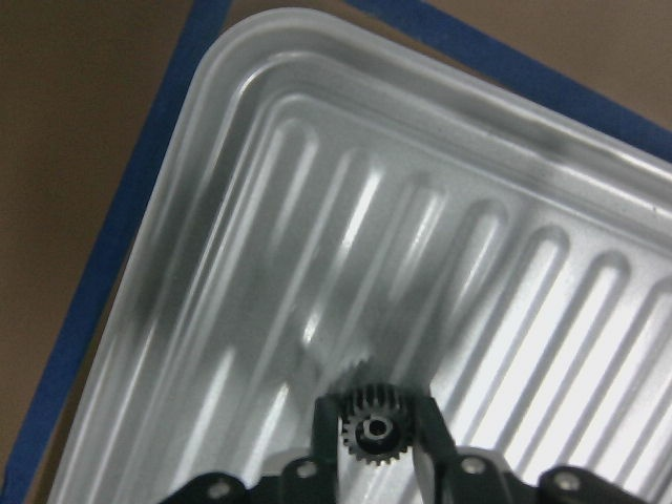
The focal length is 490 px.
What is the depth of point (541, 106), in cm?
13.9
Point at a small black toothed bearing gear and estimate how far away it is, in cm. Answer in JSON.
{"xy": [376, 410], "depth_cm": 14.2}
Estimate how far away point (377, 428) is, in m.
0.15
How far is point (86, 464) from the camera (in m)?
0.16
